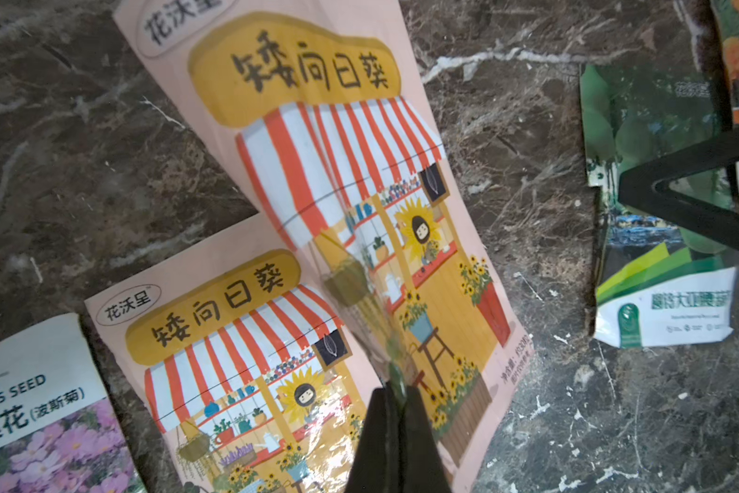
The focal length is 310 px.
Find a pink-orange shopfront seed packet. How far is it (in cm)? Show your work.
Pixel: (209, 320)
Edge pixels: (93, 318), (454, 178)
Size in the image = sqrt((454 - 93)^2 + (318 - 178)^2) = 387 px
Real size: about 19.6 cm
Distance from the camera = focal length * real size / size in the image = 310 * 19.6 / 387 = 15.7 cm
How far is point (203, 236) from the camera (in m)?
0.17
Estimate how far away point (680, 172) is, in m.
0.14
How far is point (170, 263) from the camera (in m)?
0.16
